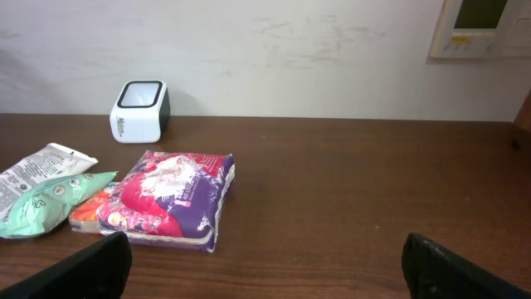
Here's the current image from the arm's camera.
Describe the mint pouch's position with the gripper's fingertips as the reference point: three values x, y, z in inches, camera axes x forward, y left, z up. 7.6, 9.3, -1.1
Suppose the fingertips of the gripper sit at the origin. Along the camera axes, x forward, y left, z up, where is the red-and-purple pack, in inches? 7.1, 4.1, -1.0
